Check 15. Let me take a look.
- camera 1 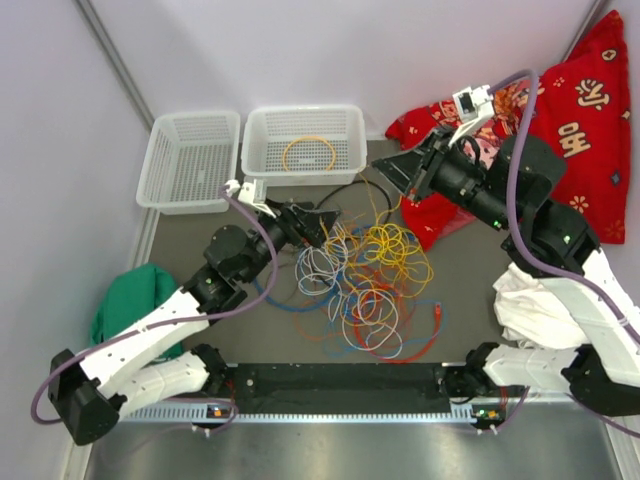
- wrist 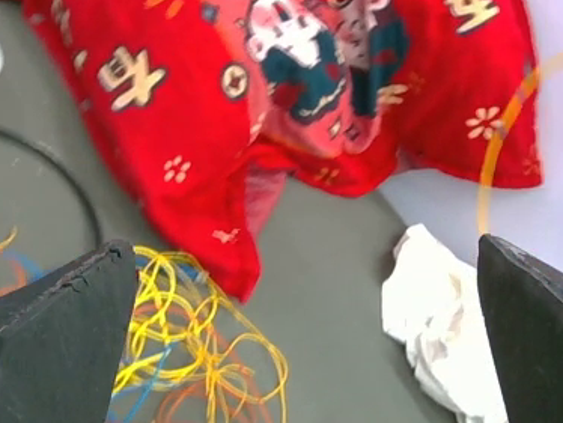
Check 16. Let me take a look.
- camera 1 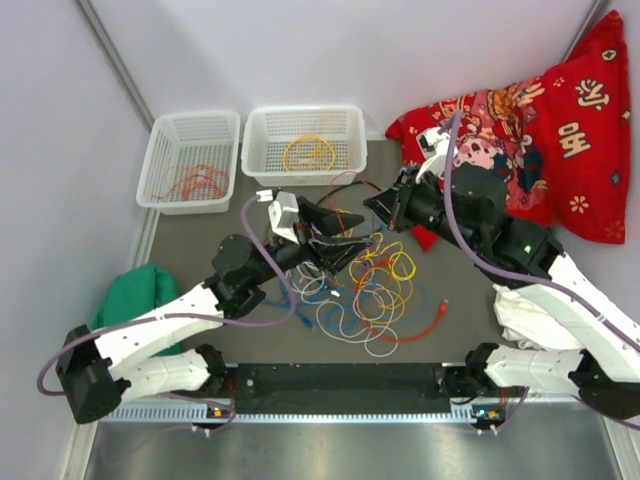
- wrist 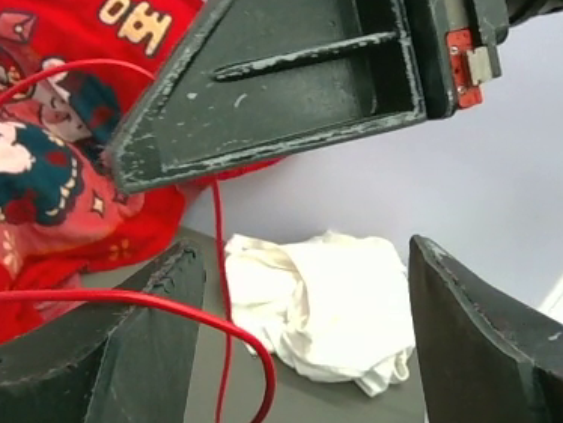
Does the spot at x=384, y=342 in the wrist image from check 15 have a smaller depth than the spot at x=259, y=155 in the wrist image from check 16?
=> No.
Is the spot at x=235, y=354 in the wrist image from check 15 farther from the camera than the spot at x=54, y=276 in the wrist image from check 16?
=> No.
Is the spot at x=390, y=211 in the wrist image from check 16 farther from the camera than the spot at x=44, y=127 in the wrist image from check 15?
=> Yes.
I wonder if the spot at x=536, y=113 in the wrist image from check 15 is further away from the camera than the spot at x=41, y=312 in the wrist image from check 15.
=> Yes.
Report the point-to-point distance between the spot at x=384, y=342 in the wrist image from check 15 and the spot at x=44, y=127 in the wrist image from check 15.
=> 41.3 centimetres.
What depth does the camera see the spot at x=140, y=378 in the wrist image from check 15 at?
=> 46.2 centimetres.
